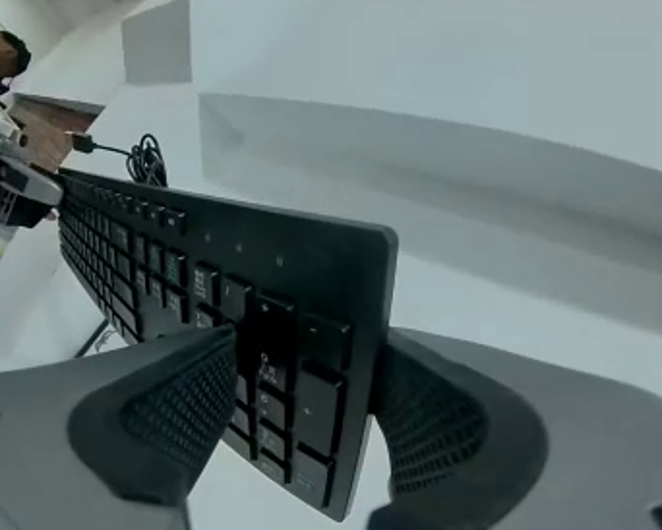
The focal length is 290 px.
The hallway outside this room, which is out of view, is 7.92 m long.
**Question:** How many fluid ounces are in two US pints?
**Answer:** 32 US fluid ounces

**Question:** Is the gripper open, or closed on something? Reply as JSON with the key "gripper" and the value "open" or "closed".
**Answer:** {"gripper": "closed"}

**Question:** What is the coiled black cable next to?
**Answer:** The coiled black cable is next to the top edge of the black keyboard.

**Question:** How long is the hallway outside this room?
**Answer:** The hallway outside this room is 7.92 m long.

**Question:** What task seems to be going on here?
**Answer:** Handling a computer keyboard

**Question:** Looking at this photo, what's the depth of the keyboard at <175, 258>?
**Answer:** Estimated at 0.117 m.

